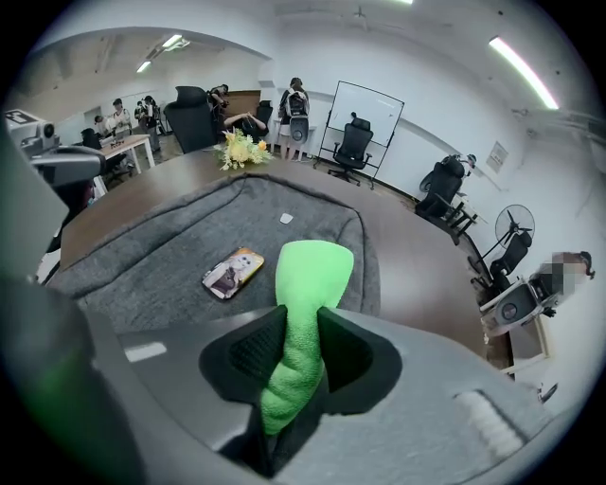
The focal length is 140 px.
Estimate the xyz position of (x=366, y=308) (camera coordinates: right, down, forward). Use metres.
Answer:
(0.067, 0.076, 0.136)

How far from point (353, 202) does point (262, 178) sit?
26.8cm

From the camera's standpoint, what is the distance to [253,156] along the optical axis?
1.526ft

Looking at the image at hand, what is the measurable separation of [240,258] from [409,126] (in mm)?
3335

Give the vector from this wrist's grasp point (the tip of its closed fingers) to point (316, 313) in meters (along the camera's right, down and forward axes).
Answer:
(0.016, 0.001, -0.013)

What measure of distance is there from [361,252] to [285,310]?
0.462 ft

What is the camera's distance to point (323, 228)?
21.9cm

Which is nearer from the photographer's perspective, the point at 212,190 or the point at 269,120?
the point at 212,190

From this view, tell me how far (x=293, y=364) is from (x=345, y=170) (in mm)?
2673

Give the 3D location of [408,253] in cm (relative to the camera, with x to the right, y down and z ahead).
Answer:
(25.3, 3.9, 30.2)

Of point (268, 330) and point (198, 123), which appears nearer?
point (268, 330)

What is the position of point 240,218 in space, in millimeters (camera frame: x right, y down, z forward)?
(-106, -31, 225)

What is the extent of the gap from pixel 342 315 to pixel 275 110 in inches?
143.43

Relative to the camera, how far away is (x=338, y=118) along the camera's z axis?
2.075 m

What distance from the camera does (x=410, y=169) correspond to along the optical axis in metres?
2.323

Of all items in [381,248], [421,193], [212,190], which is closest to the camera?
[212,190]

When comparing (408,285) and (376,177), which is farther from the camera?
(376,177)

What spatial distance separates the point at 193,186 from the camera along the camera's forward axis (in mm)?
316

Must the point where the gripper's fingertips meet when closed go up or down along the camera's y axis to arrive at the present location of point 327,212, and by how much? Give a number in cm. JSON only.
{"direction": "up", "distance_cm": 9.8}

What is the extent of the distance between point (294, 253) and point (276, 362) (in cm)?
8.5

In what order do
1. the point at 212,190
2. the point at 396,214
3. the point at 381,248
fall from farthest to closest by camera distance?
1. the point at 396,214
2. the point at 381,248
3. the point at 212,190

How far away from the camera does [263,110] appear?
2.377 metres

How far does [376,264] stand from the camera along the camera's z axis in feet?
0.595

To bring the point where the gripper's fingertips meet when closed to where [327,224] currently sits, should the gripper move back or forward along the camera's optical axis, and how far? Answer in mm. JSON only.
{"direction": "forward", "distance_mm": 117}

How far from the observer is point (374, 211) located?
400mm

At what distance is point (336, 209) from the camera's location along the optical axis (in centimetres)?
25.9

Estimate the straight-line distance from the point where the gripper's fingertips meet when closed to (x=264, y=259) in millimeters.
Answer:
92
